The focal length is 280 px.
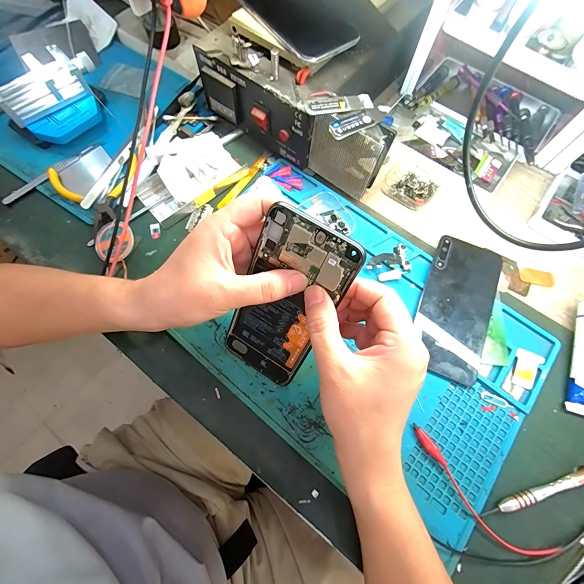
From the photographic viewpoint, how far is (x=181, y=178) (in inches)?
13.76

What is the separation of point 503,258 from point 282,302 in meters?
0.279

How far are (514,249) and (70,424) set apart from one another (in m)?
1.272

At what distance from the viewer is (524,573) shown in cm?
22.9

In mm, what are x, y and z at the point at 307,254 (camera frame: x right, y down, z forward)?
(11, -26, 198)

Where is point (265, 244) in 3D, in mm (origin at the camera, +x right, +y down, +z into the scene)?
(-20, -36, 213)

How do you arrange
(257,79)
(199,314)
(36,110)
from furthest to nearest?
1. (36,110)
2. (257,79)
3. (199,314)

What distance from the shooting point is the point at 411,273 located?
314 mm

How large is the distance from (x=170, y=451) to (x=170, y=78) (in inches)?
21.68

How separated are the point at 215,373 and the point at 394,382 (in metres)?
0.172

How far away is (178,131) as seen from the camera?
14.70 inches

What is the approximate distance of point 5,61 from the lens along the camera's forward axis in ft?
1.362

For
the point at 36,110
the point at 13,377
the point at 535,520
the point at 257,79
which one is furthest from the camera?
the point at 13,377

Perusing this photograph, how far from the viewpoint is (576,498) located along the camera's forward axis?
24.9 centimetres

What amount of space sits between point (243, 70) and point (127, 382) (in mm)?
1028

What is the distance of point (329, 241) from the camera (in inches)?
7.40

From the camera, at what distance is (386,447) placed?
17.6cm

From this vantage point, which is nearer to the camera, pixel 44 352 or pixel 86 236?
pixel 86 236

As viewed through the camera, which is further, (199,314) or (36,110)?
(36,110)

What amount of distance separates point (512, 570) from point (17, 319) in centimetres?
46.0

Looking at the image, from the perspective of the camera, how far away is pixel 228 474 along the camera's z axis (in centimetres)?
44.7

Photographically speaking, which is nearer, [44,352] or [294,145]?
[294,145]

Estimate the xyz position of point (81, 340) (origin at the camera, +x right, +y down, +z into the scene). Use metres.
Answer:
(-0.745, 0.174, 1.000)
